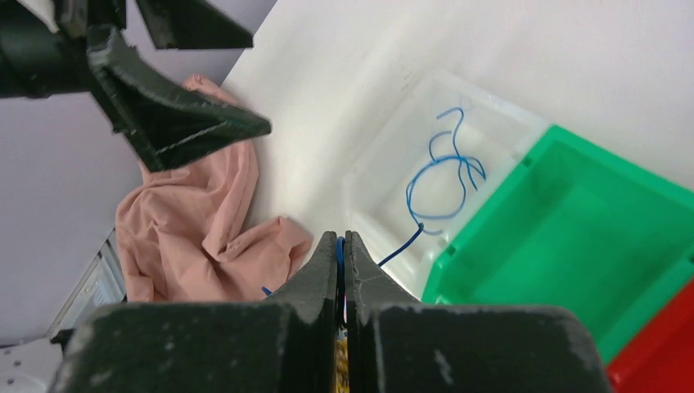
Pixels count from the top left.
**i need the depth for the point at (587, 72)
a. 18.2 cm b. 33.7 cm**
b

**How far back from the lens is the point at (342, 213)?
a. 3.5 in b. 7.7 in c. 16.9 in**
c

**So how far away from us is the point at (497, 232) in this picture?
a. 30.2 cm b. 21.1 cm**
a

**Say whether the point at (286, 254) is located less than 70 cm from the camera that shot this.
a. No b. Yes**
b

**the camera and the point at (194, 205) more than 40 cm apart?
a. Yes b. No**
a

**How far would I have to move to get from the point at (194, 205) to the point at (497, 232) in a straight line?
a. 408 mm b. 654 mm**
a

